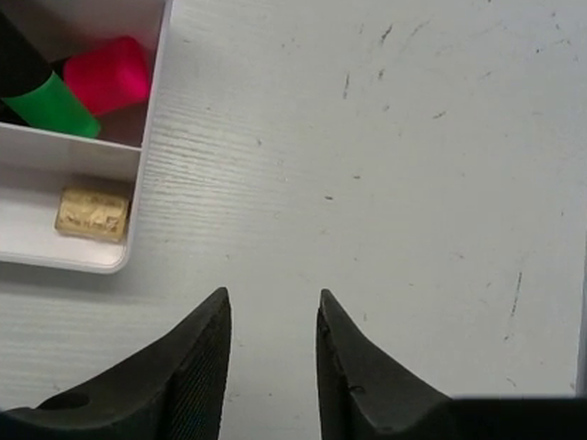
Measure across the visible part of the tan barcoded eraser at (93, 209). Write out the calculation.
Physical size ≈ 2.2 cm
Edge pixels: (89, 236), (96, 192)
Apparent size = √((96 − 89)² + (236 − 192)²) = 45 px
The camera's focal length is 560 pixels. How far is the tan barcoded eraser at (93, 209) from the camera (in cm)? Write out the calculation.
Distance from the camera = focal length × physical size / apparent size = 560 × 2.2 / 45 = 27.4 cm
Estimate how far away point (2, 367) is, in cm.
27.4
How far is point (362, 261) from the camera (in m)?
0.332
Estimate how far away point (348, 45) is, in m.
0.336
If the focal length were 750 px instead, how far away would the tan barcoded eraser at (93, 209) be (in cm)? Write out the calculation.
Distance from the camera = focal length × physical size / apparent size = 750 × 2.2 / 45 = 36.7 cm
